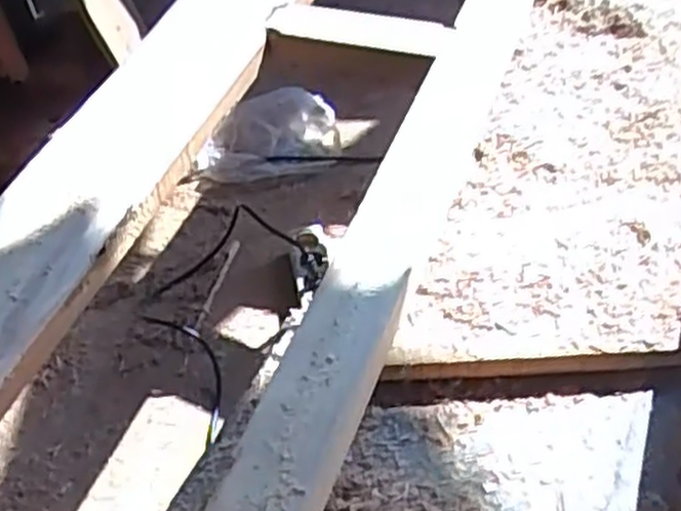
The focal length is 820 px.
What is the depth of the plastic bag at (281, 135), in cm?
146.3
